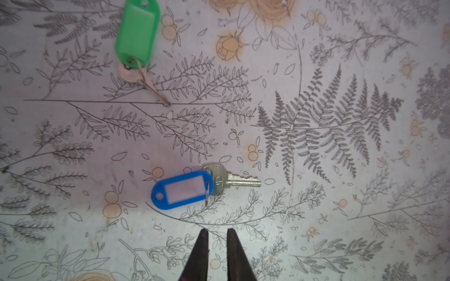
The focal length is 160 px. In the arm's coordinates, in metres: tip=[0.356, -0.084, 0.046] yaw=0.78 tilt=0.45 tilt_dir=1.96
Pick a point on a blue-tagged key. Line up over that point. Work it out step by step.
Blue-tagged key: at (183, 189)
Going straight down, the gripper lands at: (208, 210)
Offset right in the picture ≈ -0.020 m
Offset up in the picture ≈ 0.018 m
Picture right, in the arm's axes = (cos(yaw), sin(yaw)) = (cos(0.78), sin(0.78)) = (0.711, 0.703)
Picture up, in the arm's axes = (-sin(yaw), cos(yaw)) = (-0.703, 0.711)
Move = offset right * picture right + offset up * picture up = -0.020 * (0.711, 0.703) + 0.018 * (-0.703, 0.711) = (-0.027, -0.001) m
Target = tip + move = (0.356, -0.084) + (-0.027, -0.001) = (0.329, -0.085) m
Length of the move = sqrt((-0.027)^2 + (-0.001)^2) = 0.027 m
Lined up before the move (within 0.02 m)? 0.027 >= 0.02, so no
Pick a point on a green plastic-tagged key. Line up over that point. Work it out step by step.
Green plastic-tagged key: at (136, 33)
Going straight down, the gripper lands at: (208, 210)
Offset right in the picture ≈ -0.050 m
Offset up in the picture ≈ 0.124 m
Picture right, in the arm's axes = (cos(yaw), sin(yaw)) = (cos(0.78), sin(0.78)) = (0.711, 0.703)
Picture up, in the arm's axes = (-sin(yaw), cos(yaw)) = (-0.703, 0.711)
Move = offset right * picture right + offset up * picture up = -0.050 * (0.711, 0.703) + 0.124 * (-0.703, 0.711) = (-0.123, 0.053) m
Target = tip + move = (0.356, -0.084) + (-0.123, 0.053) = (0.233, -0.031) m
Length of the move = sqrt((-0.123)^2 + 0.053^2) = 0.134 m
Lined up before the move (within 0.02 m)? 0.134 >= 0.02, so no
